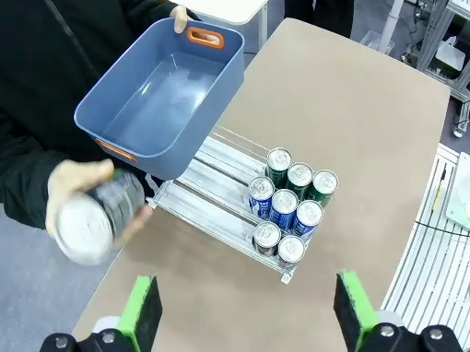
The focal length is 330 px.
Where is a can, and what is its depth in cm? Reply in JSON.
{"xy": [266, 234], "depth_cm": 62.5}
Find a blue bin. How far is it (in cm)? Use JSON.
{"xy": [156, 105], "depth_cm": 58.5}
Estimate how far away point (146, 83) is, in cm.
60.2
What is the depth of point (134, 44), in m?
0.528
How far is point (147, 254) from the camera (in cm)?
74.1
